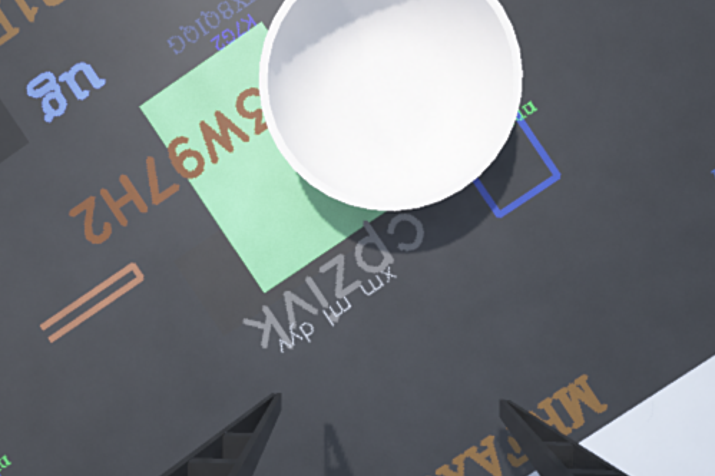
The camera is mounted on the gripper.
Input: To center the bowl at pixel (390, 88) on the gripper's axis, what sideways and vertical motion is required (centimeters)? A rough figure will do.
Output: right 0 and up 12
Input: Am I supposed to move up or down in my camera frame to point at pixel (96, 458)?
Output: down
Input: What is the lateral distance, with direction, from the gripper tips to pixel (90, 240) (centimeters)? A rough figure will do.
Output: left 13
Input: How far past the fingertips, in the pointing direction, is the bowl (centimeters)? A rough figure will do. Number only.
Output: 4
